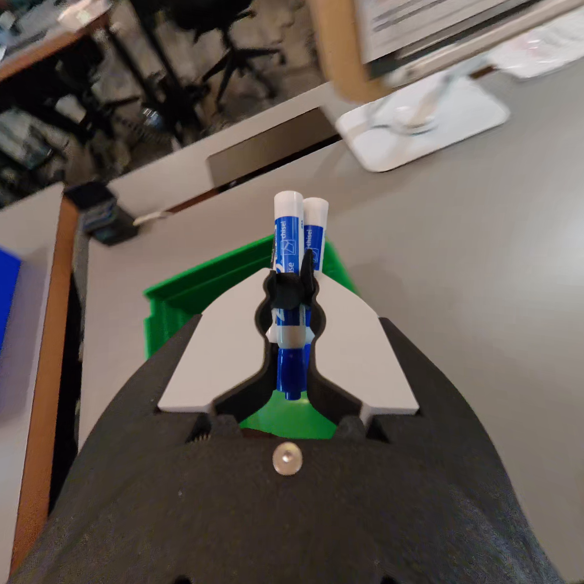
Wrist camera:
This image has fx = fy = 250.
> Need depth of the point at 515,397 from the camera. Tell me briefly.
About 24.8 cm.
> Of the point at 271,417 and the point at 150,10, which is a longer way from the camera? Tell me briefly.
It's the point at 150,10.
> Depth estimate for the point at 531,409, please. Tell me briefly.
Approximately 24.1 cm.
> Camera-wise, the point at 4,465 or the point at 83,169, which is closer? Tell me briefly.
Looks like the point at 4,465.
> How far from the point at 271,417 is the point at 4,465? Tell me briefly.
I get 33.1 cm.
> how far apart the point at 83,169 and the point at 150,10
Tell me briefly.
My estimate is 120.7 cm.
